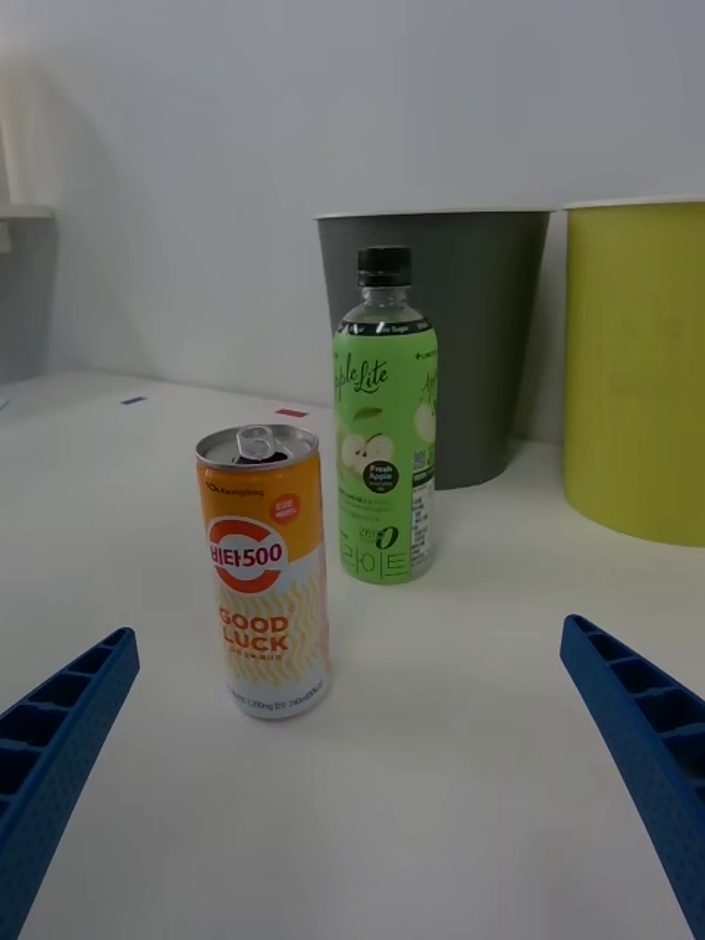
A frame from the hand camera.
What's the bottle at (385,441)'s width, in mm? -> 60 mm.
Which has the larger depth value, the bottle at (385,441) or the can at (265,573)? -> The bottle.
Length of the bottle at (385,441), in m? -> 0.204 m.
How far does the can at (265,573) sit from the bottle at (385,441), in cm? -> 12.8 cm.
